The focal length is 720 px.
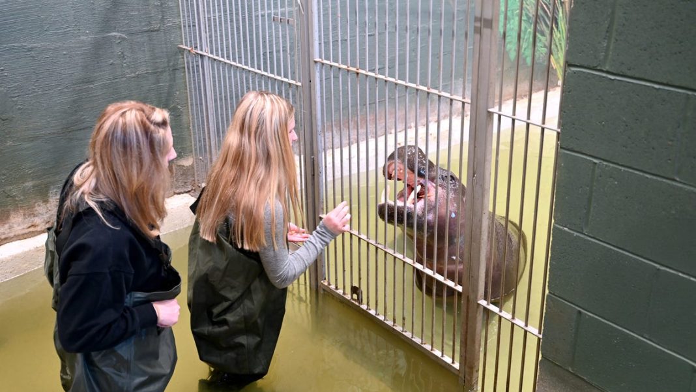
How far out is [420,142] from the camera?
5.91 metres

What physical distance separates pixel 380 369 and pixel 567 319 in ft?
4.91

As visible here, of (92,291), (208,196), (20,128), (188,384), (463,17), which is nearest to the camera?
(92,291)

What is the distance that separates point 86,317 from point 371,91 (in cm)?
374

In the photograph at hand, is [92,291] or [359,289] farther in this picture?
[359,289]

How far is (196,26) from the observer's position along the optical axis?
4.63 metres

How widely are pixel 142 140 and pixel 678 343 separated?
171 centimetres

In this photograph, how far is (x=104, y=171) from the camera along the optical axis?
227 centimetres

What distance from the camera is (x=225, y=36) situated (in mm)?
4465

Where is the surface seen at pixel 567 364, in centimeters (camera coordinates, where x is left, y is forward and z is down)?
(-72, 235, 55)

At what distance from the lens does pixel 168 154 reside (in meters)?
2.42

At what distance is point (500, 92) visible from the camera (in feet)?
8.93

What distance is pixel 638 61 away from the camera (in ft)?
6.15

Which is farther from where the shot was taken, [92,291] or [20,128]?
[20,128]

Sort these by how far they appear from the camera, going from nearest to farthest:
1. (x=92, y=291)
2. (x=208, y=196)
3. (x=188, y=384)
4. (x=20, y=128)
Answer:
(x=92, y=291)
(x=208, y=196)
(x=188, y=384)
(x=20, y=128)

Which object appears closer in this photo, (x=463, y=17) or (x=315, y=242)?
(x=315, y=242)

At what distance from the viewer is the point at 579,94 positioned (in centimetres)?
205

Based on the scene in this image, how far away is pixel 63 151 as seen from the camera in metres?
4.64

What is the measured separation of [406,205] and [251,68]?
134 cm

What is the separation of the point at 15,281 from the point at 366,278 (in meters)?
2.18

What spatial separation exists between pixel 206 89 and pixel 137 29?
60cm

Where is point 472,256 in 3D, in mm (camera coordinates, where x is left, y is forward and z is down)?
(-537, 3094, 258)

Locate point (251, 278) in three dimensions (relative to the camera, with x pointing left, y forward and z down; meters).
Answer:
(0.41, 3.06, 0.35)
